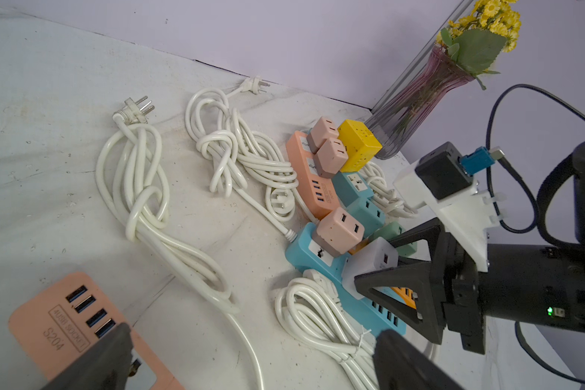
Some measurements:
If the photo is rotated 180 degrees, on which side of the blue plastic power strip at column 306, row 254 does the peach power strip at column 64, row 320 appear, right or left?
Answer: Right
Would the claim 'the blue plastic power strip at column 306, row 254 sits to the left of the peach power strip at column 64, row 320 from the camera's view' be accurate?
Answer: No
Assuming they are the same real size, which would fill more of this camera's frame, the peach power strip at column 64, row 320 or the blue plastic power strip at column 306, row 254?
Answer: The peach power strip
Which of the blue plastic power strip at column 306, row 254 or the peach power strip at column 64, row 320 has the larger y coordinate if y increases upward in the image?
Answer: The blue plastic power strip
